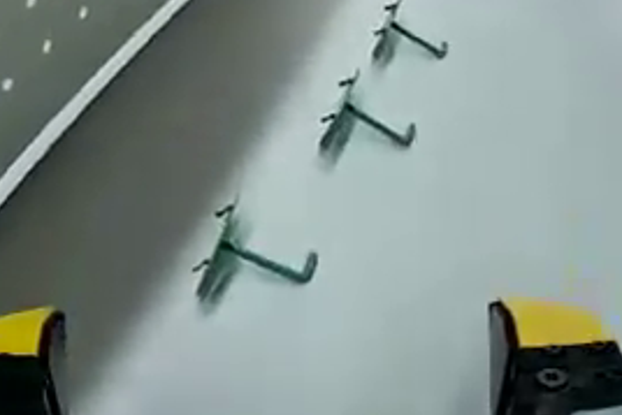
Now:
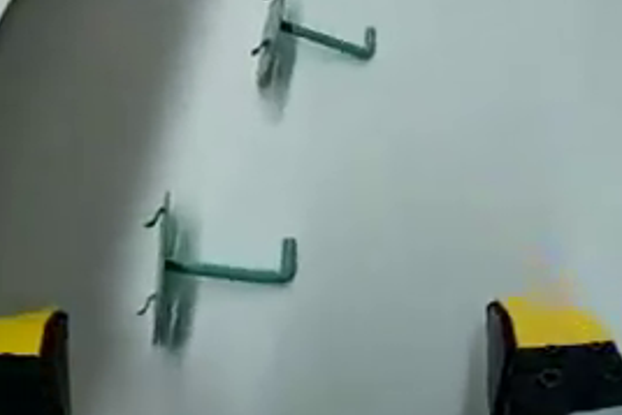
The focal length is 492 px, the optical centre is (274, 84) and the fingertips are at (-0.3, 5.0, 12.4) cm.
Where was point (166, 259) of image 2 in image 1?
[223, 240]
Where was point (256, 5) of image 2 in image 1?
[332, 89]
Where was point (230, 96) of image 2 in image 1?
[297, 146]
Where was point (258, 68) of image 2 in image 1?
[324, 131]
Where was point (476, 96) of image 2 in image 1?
[485, 190]
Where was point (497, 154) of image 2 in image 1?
[491, 235]
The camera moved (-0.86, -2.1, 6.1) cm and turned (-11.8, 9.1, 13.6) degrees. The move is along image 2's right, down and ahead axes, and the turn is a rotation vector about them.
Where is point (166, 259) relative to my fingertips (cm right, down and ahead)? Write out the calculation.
Match in image 1: (223, 240)
Lens distortion: large, but it mostly cancels out here
Without the rotation = (223, 240) rotated by (11.8, -9.1, -13.6) degrees = (173, 153)
Parallax in y = 153 - 259 = -106 px
Pixels from centre = 153 - 84 = 69 px
Depth = (focal length × move down - pixels from centre × move ahead) / parallax = (492 × (-2.1) - 69 × 6.1) / (-106) = (-1033.2 - 420.9) / (-106) = -1454.1 / (-106) = 13.7 cm
Right of the camera ≈ -3.2 cm
Down from the camera ≈ 5.2 cm
From the fingertips = (right, down, depth) - fingertips = (-3.2, 5.2, 13.7) - (-0.3, 5.0, 12.4) = (-2.9, 0.2, 1.3) cm
Would the fingertips close on that exact spot? maybe
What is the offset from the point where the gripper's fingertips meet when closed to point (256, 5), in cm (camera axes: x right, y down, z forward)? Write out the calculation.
Match in image 1: (332, 89)
Lens distortion: small
Without the rotation = (332, 89) rotated by (11.8, -9.1, -13.6) degrees = (242, -17)
Parallax in y = -17 - 5 = -22 px
Pixels from centre = -17 - 84 = -101 px
Depth = (focal length × move down - pixels from centre × move ahead) / parallax = (492 × (-2.1) - (-101) × 6.1) / (-22) = (-1033.2 - (-616.1)) / (-22) = -417.1 / (-22) = 19.0 cm
Right of the camera = (x - centre x) × depth / focal length = (256 - 274) × 19.0 / 492 = -0.7 cm
Down from the camera = (y - centre y) × depth / focal length = (5 - 84) × 19.0 / 492 = -3.1 cm
From the fingertips = (right, down, depth) - fingertips = (-0.7, -3.1, 19.0) - (-0.3, 5.0, 12.4) = (-0.4, -8.1, 6.6) cm
Would the fingertips close on that exact spot? no
